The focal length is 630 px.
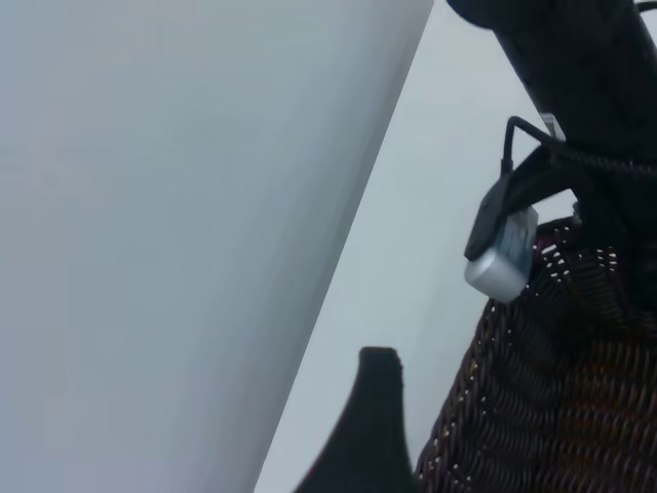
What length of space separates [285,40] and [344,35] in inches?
3.59

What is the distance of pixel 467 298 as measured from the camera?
0.593 m

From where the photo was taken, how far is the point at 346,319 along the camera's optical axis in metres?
0.676

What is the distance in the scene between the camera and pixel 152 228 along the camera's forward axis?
60.8 centimetres

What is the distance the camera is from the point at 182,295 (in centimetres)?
64.4

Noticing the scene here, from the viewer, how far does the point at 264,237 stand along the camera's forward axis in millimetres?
706

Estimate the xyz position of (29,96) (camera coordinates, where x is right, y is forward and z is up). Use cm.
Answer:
(-24.7, 51.3, 12.8)

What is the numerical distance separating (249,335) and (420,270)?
0.209 metres

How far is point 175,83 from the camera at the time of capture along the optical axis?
23.44 inches

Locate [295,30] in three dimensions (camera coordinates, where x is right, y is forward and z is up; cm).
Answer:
(-4.3, 68.1, 24.1)

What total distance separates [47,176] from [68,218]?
4.0 centimetres

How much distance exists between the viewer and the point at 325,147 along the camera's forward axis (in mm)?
753

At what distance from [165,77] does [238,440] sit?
39.9 centimetres

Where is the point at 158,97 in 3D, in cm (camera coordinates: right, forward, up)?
(-16.4, 58.7, 14.6)

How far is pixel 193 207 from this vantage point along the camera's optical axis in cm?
63.6

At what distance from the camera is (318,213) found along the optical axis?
2.500 ft

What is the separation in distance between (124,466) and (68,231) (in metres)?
0.243

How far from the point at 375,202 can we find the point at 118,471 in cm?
38.9

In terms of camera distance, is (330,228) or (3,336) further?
(330,228)
